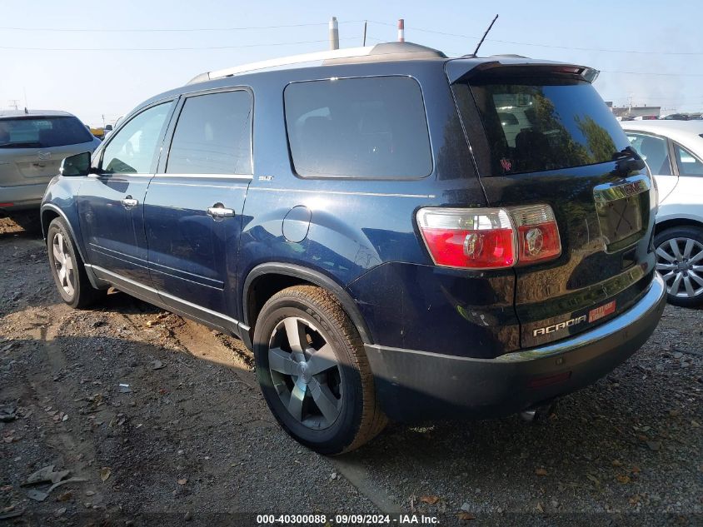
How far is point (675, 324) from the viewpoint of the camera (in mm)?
4545

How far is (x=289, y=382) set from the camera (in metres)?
3.09

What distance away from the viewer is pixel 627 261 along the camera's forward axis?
266 centimetres

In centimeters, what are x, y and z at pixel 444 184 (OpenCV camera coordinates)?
(37, -31, 225)

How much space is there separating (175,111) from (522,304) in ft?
8.66

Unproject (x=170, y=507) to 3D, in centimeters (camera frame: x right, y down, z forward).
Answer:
(-82, 111, 258)

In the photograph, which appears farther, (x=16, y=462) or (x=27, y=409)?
(x=27, y=409)

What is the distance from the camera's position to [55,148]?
8.21 meters

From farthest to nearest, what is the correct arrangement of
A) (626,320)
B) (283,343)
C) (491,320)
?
1. (283,343)
2. (626,320)
3. (491,320)

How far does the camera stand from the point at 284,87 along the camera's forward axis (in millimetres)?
2975

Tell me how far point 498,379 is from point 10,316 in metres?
4.55

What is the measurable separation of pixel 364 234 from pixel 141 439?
1766 millimetres

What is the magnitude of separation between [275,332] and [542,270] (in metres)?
1.42

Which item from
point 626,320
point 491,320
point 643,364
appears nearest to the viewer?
point 491,320

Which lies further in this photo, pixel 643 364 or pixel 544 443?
pixel 643 364

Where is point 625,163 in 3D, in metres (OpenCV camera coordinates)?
(1.33, -0.49, 2.76)

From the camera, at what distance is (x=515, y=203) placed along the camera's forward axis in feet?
7.18

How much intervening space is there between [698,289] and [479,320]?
372 cm

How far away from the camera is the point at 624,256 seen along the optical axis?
8.60 ft

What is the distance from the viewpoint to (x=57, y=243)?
5240 mm

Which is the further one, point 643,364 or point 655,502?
point 643,364

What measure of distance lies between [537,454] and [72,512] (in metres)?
2.23

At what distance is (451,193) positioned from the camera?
2.22 m
